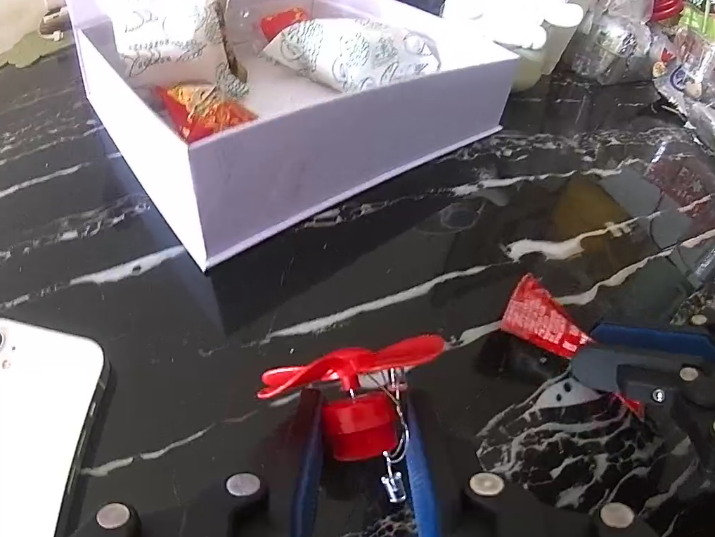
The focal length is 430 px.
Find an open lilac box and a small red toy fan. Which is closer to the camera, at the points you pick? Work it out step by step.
Open lilac box: pixel (351, 153), depth ≈ 19.4 cm
Small red toy fan: pixel (358, 424), depth ≈ 10.7 cm
Compare the depths: 10.7 < 19.4
Closer to the camera: small red toy fan
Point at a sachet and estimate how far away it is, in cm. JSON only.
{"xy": [540, 318], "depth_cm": 16.1}
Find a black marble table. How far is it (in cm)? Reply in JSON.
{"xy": [449, 272], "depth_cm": 19.3}
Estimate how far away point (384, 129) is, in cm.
19.9
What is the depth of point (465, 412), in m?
0.151
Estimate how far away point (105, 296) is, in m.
0.160
